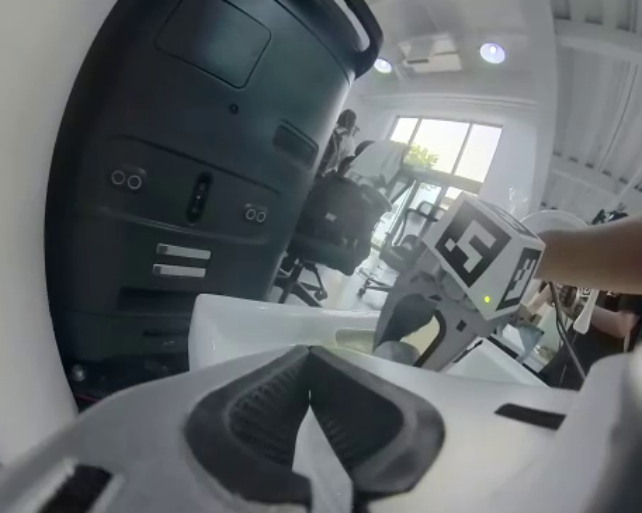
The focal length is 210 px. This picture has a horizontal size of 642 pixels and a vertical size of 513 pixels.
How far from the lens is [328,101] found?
393 mm

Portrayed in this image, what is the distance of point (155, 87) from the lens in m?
0.191

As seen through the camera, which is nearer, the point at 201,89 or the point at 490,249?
the point at 490,249

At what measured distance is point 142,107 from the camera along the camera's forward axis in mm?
194

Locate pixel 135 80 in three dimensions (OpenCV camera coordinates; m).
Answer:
(-0.247, -0.235, 0.169)

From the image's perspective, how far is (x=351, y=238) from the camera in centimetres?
102.4

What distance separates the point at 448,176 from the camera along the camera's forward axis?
443.2 centimetres

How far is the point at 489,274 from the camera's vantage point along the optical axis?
144 millimetres

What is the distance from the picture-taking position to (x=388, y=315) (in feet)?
0.831

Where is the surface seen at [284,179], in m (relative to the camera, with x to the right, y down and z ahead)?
(-0.074, -0.158, 0.410)

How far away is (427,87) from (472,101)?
119.1cm

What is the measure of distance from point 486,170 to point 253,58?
210.22 inches

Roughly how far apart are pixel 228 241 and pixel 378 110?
274.67 inches

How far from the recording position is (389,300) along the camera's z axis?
259 millimetres

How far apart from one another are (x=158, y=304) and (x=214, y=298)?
0.909ft

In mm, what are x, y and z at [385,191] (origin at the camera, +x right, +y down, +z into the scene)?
(355, -349, 1103)

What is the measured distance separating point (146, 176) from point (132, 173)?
0.070 ft

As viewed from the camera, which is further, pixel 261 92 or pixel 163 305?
pixel 163 305

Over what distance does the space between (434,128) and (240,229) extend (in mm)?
6169

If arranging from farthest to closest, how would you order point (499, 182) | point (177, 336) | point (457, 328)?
point (499, 182)
point (177, 336)
point (457, 328)

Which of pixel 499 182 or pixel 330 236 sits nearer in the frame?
pixel 330 236

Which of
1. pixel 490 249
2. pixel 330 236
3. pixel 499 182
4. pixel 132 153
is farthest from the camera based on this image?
pixel 499 182

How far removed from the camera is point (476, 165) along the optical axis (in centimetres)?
394.4
